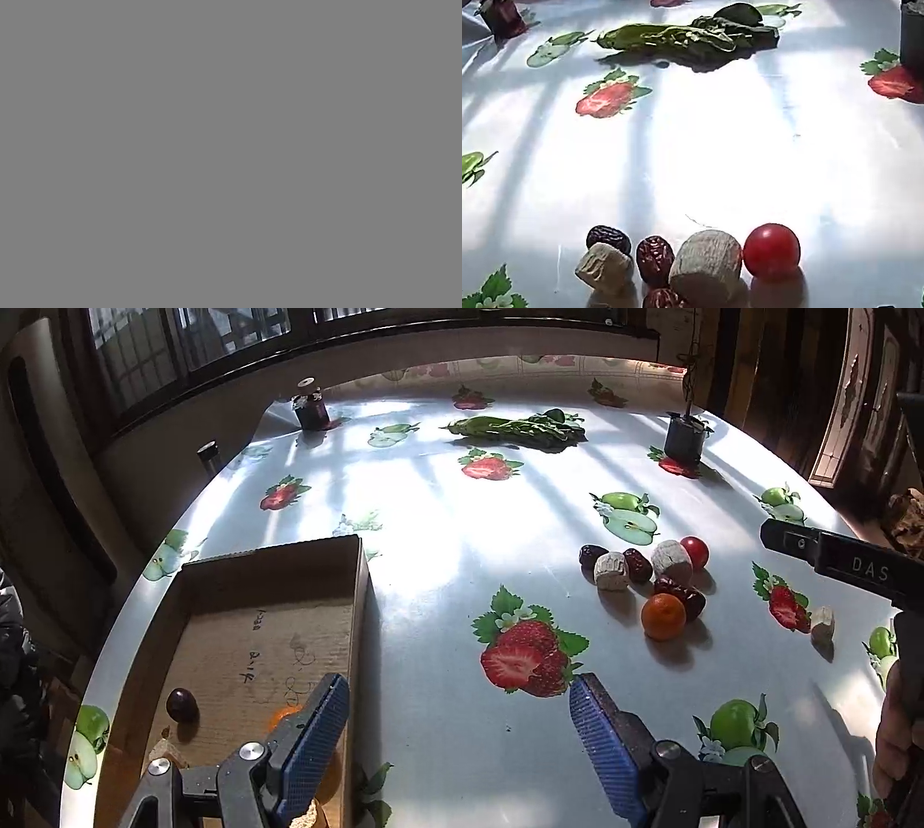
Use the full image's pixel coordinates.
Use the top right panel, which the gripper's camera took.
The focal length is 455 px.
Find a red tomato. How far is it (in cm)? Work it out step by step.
Pixel: (771, 248)
Edges: (771, 223), (771, 283)
Apparent span = 283 − 223 = 60 px
True span ≈ 3.1 cm
Depth = focal length × true span / apparent span = 455 × 3.1 / 60 = 23.5 cm
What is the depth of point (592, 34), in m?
0.54
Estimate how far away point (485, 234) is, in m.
0.30
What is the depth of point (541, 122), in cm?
39.4
